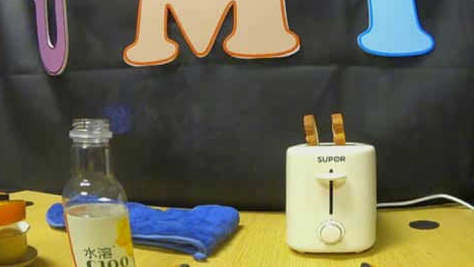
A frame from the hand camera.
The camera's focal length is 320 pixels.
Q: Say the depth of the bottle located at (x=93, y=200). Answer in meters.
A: 0.238 meters.
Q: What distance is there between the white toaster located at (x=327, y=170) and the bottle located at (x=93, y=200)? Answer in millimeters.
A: 280 millimeters.
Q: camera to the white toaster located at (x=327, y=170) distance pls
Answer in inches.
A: 16.2 inches.
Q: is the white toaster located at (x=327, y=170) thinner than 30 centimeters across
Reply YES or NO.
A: YES.
